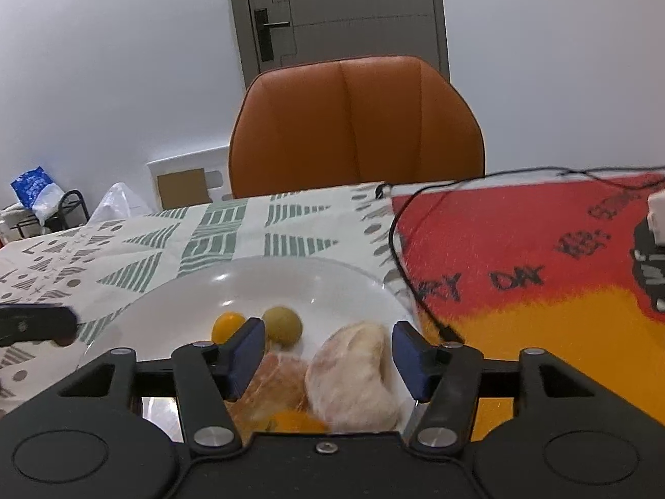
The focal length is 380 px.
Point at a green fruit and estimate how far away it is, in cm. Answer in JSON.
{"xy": [283, 323], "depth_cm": 23.1}
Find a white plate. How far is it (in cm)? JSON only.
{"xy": [331, 294], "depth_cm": 24.8}
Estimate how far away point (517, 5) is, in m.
0.818
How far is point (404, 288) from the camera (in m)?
0.273
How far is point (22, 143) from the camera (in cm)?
154.9
